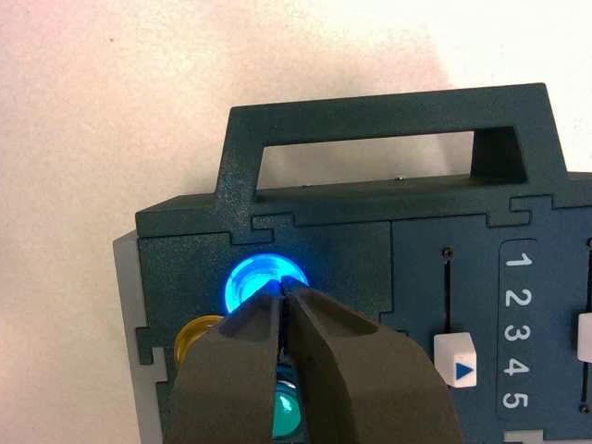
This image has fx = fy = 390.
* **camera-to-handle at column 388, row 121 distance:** 15.0 centimeters
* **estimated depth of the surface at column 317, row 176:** 23.9 centimeters
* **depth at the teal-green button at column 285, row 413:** 15.5 centimeters
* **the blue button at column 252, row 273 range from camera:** 15.1 centimeters
